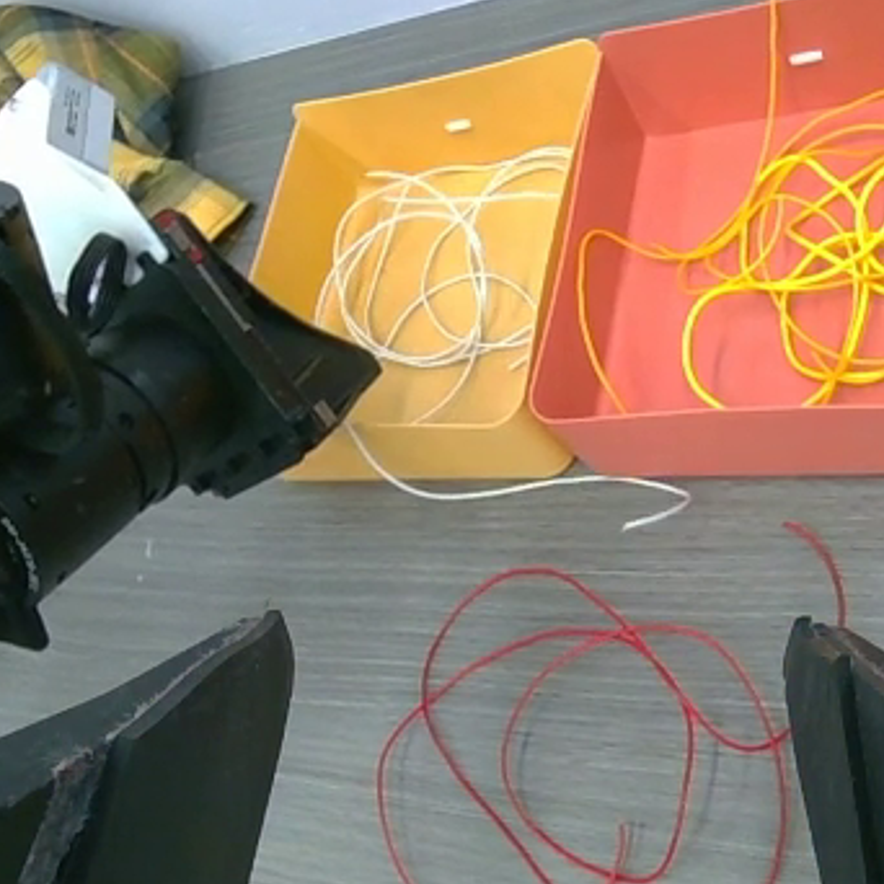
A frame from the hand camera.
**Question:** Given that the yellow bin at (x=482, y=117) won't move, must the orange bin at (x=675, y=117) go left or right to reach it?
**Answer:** left

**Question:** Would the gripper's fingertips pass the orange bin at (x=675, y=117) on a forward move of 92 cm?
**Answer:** Yep.

